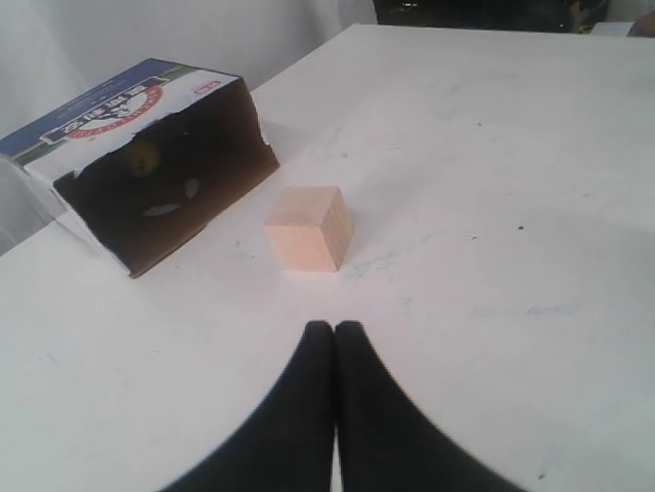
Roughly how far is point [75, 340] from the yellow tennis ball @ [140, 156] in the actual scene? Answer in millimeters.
approx. 197mm

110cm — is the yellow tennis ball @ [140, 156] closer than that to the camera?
yep

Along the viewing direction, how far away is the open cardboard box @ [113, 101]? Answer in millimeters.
approx. 621mm

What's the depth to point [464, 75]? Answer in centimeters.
approx. 73.8cm

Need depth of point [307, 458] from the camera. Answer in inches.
approx. 2.6in

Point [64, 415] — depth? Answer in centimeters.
approx. 43.6cm

